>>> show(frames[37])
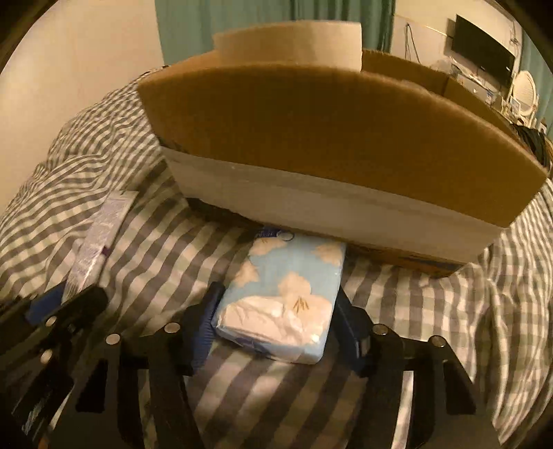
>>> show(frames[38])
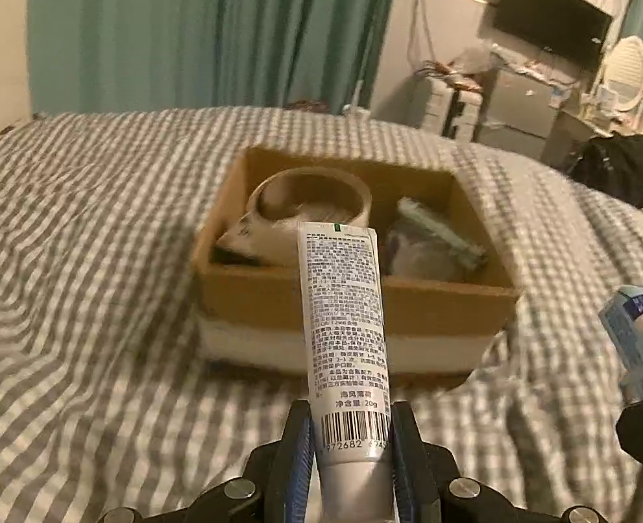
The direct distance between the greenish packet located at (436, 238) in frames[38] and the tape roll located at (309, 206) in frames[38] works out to 117 millimetres.
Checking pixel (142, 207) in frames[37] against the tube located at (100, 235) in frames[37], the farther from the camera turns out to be pixel (142, 207) in frames[37].
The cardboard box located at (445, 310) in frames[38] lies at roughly 249 millimetres from the camera.
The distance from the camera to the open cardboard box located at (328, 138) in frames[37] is 69 millimetres.
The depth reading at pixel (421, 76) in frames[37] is 140 millimetres.
